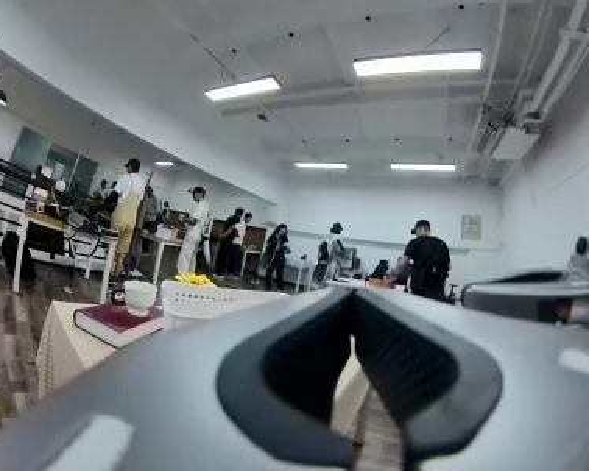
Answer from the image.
nearer of the spot at pixel (471,86) and the spot at pixel (270,187): spot at pixel (471,86)
line length the spot at pixel (128,99) to the spot at pixel (270,187) (feet): 11.8
the spot at pixel (326,139) distance from lens (feet): 14.8
farther item, the spot at pixel (128,99) vs the spot at pixel (206,7): spot at pixel (128,99)
lens-to-spot at pixel (309,226) distance (feet): 18.6
the spot at pixel (209,275) depth (feet): 17.1
